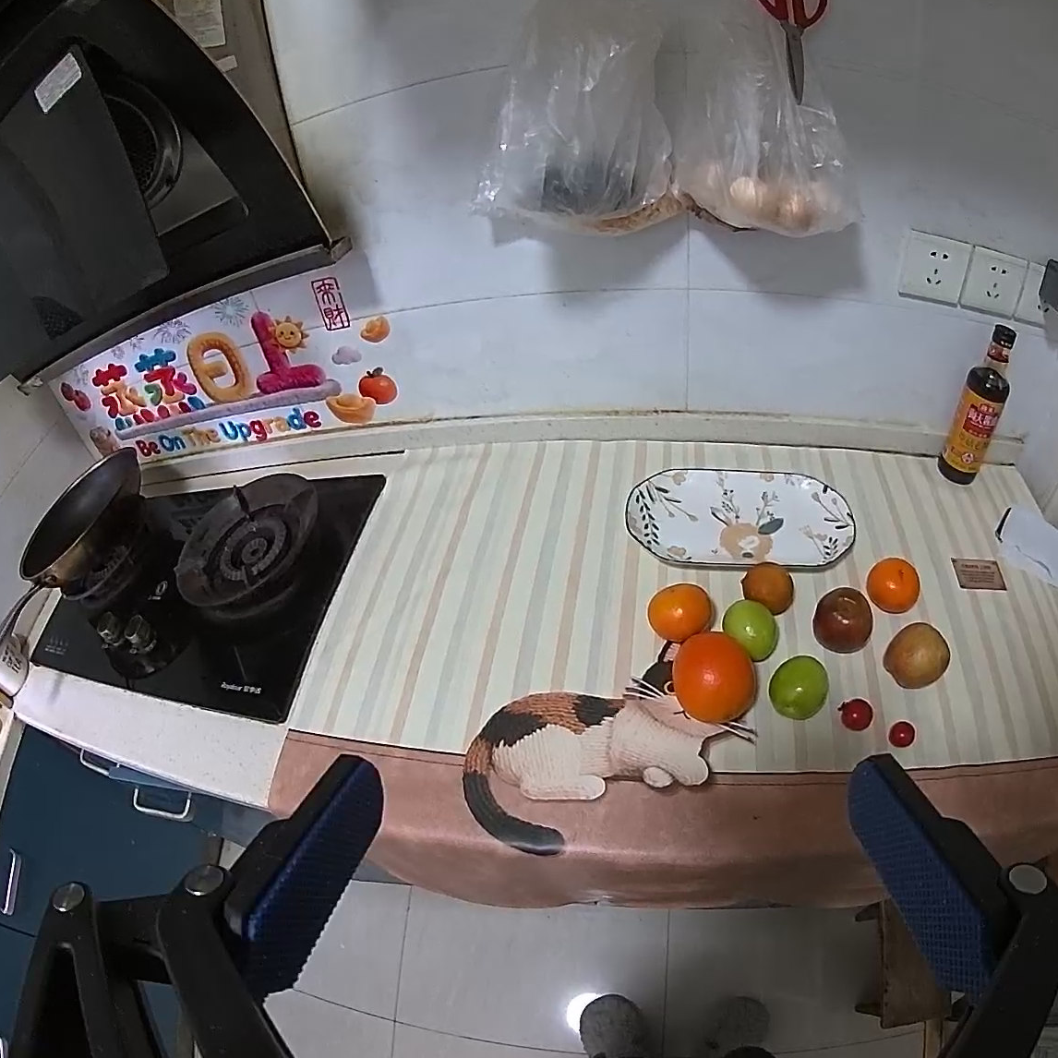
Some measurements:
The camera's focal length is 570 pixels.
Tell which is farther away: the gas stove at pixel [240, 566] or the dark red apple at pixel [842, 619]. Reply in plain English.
Given the gas stove at pixel [240, 566] and the dark red apple at pixel [842, 619], the farther one from the lens is the gas stove.
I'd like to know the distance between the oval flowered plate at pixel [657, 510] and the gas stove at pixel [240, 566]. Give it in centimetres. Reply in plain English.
The distance of the oval flowered plate at pixel [657, 510] from the gas stove at pixel [240, 566] is about 58.6 centimetres.
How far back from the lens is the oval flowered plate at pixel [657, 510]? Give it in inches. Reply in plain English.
Measured from the camera, the oval flowered plate at pixel [657, 510] is 27.5 inches away.
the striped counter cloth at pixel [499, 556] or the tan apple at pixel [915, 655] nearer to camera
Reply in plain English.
Looking at the striped counter cloth at pixel [499, 556] and the tan apple at pixel [915, 655], what sits nearer the lens is the tan apple.
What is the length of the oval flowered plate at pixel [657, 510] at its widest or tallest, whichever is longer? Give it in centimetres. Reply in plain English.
A ruler laid along the oval flowered plate at pixel [657, 510] would read about 28.5 centimetres.
